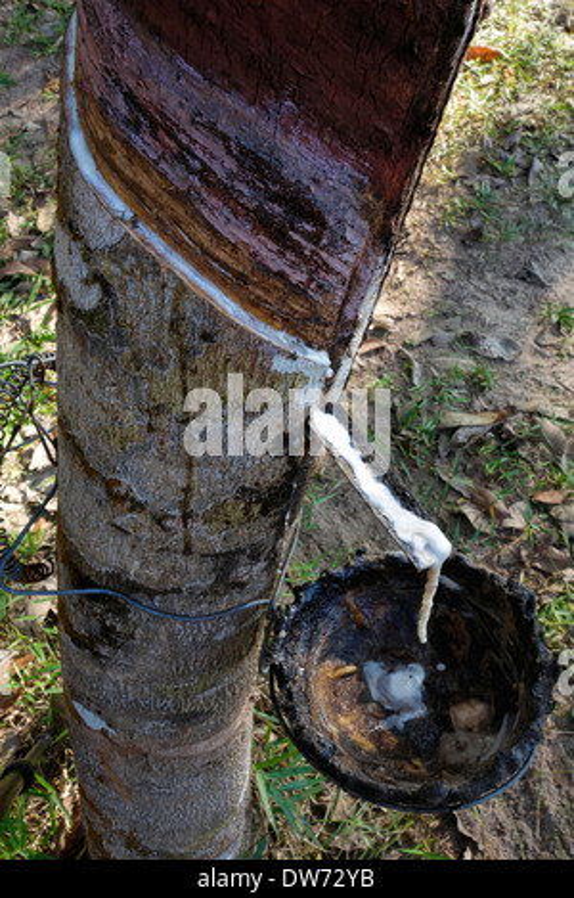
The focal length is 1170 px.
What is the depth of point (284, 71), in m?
0.432
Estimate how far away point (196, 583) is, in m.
0.580
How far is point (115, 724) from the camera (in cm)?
66.1
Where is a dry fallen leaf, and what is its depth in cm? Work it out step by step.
Location: (471, 418)
Endpoints: (439, 422), (506, 416)
Size in pixels = √((506 − 439)² + (422 − 416)²) = 67 px
Real size ≈ 7.0 cm
Depth = focal length × real size ÷ size in pixels = 1170 × 7.0 ÷ 67 = 122.2 cm
